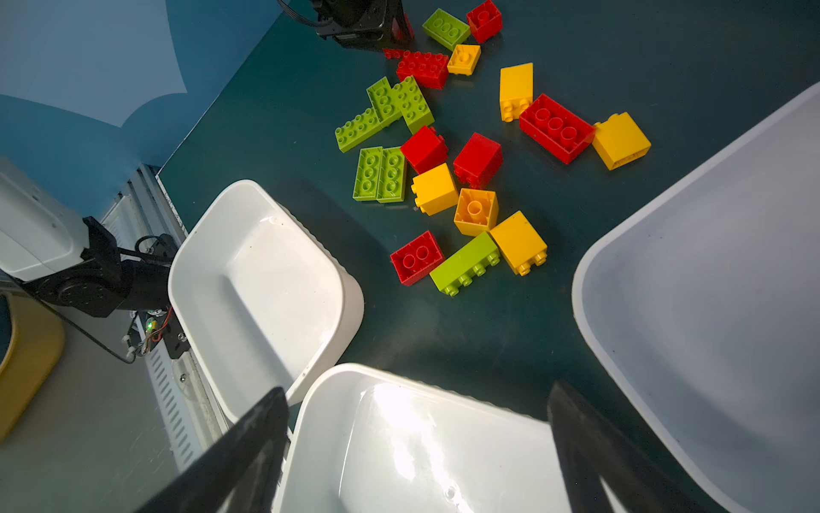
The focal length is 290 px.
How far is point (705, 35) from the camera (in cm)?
26.8
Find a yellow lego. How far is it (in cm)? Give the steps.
Pixel: (622, 143)
Opposite edges: (609, 118), (630, 161)
Span in the image = √((630 − 609)² + (161 − 118)²) = 48 px
Actual span ≈ 4.2 cm
Distance from the camera = focal length × actual span ÷ span in the image = 290 × 4.2 ÷ 48 = 25.4 cm
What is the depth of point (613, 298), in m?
0.24
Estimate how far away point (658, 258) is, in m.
0.23
